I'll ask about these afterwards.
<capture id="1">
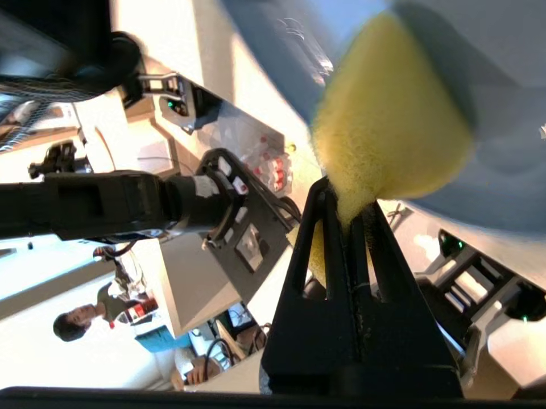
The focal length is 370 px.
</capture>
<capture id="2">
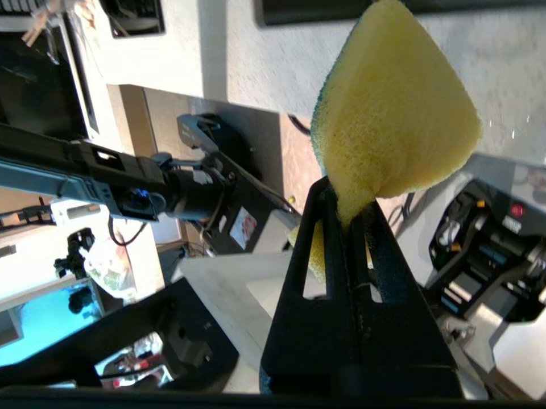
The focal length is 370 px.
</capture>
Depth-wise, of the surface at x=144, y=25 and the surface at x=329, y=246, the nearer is the surface at x=329, y=246.
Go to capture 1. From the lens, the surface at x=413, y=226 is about one thousand ninety-four millimetres away.
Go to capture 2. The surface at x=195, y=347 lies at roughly two hundred seventy-four millimetres from the camera.
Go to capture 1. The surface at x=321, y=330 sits eighty millimetres from the camera.
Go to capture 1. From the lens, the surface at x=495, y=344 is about nine hundred eighty-nine millimetres away.
